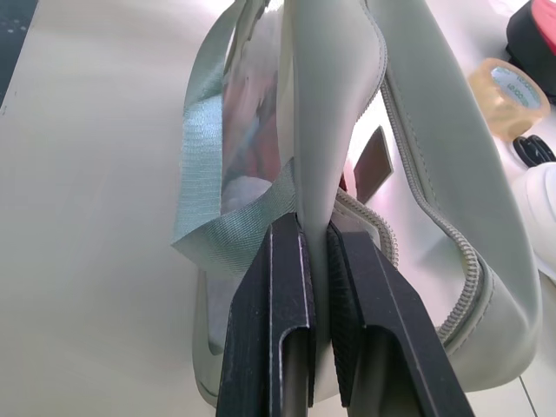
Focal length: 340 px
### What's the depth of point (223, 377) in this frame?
5.6cm

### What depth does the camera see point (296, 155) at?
9.1cm

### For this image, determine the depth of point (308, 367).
6.1cm

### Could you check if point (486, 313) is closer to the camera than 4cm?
no

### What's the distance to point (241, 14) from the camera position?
18.6cm

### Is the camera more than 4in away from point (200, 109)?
yes

